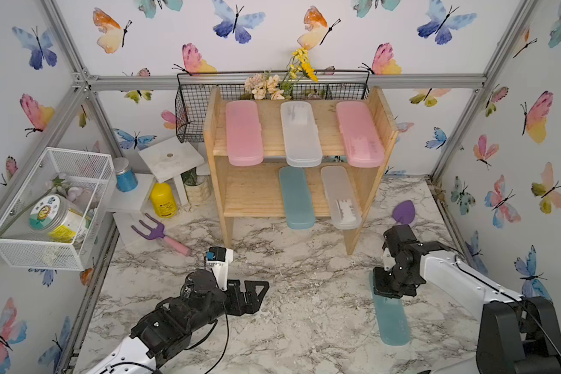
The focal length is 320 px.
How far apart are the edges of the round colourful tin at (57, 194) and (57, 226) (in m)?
0.068
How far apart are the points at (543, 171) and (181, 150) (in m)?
0.952
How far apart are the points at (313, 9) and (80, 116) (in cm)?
74.4
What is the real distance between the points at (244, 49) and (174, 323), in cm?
73.5
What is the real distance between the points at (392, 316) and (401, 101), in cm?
66.9
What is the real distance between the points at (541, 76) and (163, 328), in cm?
119.7
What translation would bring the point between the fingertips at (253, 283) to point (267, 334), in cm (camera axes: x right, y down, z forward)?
3.2, 16.0, 9.9
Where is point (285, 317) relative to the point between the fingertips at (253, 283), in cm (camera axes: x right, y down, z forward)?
8.4, 12.4, 12.7
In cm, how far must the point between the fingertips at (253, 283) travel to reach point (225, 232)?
21.3
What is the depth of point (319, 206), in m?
0.873
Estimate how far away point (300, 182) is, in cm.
92.5
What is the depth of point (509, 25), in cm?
85.0
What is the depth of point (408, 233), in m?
0.741
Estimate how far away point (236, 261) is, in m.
1.009
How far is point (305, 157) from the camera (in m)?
0.657
